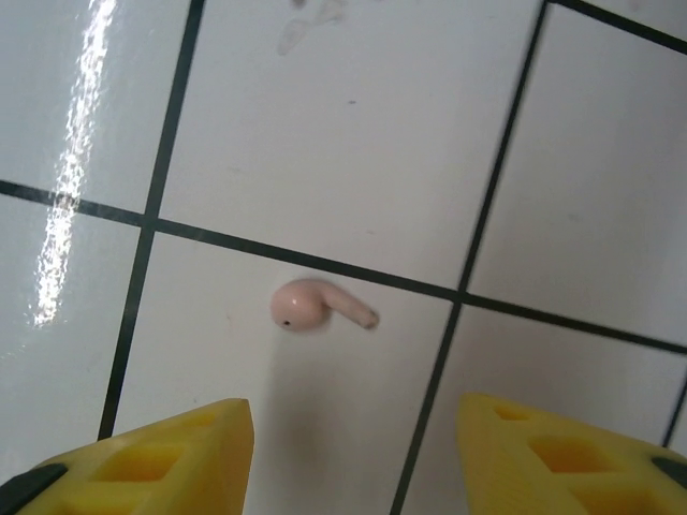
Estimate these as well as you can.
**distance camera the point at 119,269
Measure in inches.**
4.9 inches

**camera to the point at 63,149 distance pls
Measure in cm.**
11.8 centimeters

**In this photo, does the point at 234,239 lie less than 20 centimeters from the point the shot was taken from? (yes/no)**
Yes

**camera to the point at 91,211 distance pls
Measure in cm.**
12.1 centimeters

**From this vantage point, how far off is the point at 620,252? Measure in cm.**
14.8 centimeters

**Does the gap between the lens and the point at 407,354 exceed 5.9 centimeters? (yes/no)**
Yes

